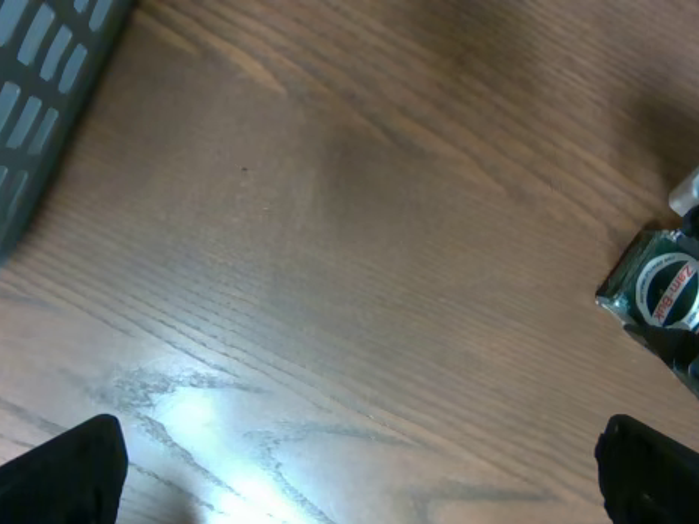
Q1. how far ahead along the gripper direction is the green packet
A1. That'd be 21.5 cm.

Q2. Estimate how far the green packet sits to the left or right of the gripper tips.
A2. Roughly 20.2 cm to the right for the green packet.

